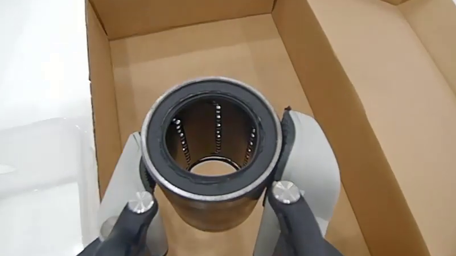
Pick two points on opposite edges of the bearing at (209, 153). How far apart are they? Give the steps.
Real span: about 5.4 cm
Edges: (160, 188), (272, 109)
Span in the image = sqrt((272 - 160)^2 + (188 - 109)^2) = 137 px
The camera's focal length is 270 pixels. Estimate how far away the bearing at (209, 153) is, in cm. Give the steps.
Distance = focal length * real span / span in the image = 270 * 5.4 / 137 = 10.6 cm
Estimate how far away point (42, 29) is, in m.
0.319
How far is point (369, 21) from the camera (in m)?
0.295
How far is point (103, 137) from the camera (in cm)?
21.0
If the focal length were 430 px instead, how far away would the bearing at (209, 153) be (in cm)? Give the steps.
Distance = focal length * real span / span in the image = 430 * 5.4 / 137 = 16.9 cm
